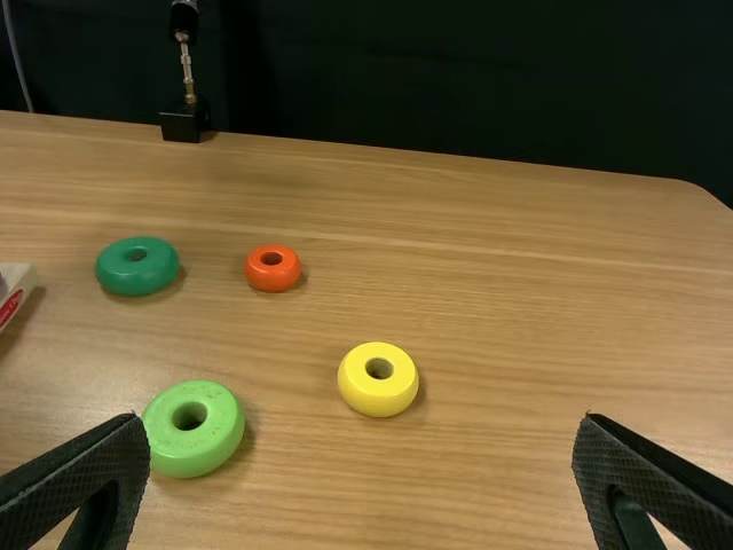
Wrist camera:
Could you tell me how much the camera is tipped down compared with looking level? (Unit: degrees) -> 37
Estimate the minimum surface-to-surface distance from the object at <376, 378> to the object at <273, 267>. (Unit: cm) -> 8.7
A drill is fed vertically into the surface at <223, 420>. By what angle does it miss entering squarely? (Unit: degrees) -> 1
